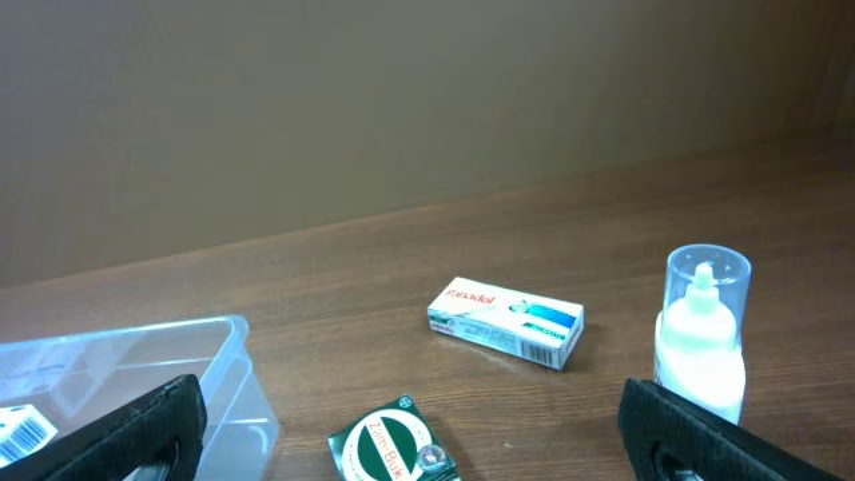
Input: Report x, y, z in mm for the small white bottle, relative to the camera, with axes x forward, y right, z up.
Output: [182, 117, -55]
